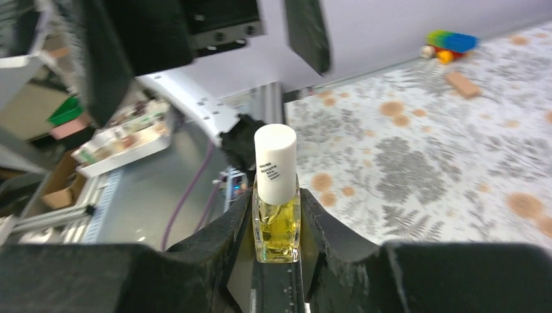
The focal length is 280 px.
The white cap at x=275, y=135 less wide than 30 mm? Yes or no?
yes
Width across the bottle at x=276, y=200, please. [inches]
~0.8 in
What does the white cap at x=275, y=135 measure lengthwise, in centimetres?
~3.3 cm
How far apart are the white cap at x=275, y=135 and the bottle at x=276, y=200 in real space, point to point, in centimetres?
~2.8 cm
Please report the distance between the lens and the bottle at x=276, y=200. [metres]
~0.114 m
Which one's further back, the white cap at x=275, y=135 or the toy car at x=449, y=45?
the toy car
